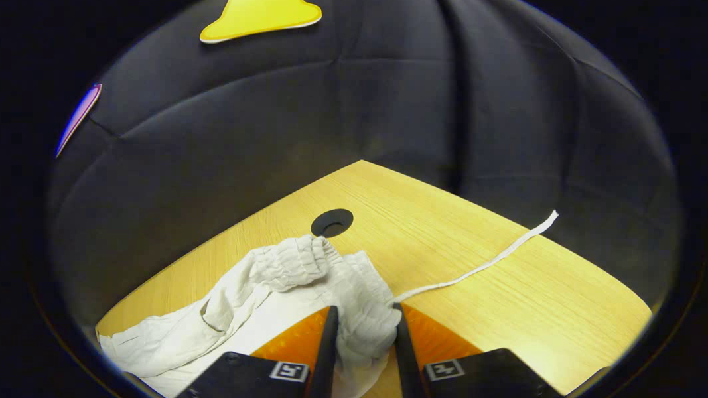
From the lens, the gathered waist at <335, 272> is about 15.0 cm away.
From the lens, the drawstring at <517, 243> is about 14.5 cm away.
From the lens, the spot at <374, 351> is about 9.0 cm away.
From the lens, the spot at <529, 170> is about 29.1 cm away.
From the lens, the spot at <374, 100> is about 31.9 cm away.
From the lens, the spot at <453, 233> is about 18.1 cm away.
